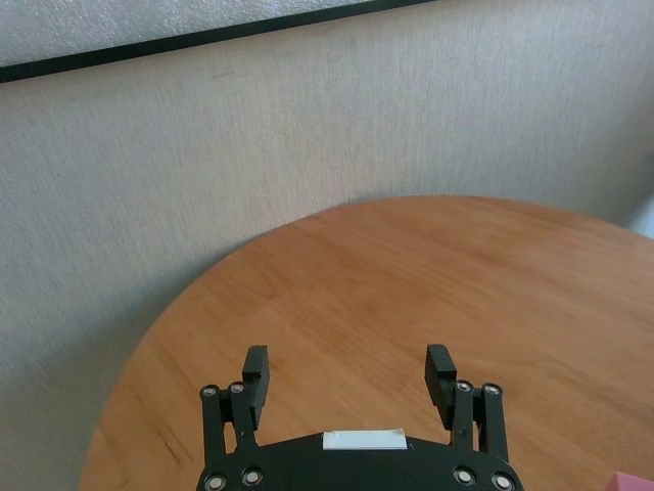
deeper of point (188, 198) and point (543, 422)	Point (188, 198).
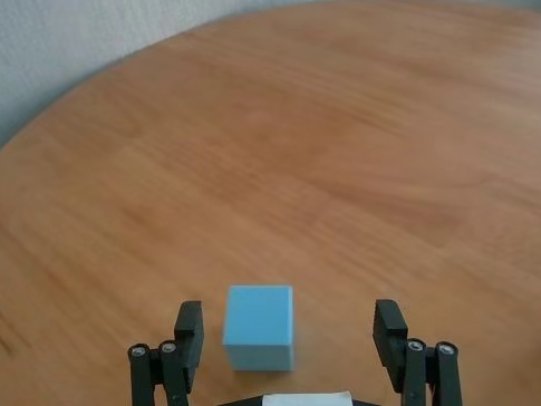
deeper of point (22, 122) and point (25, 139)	Point (22, 122).
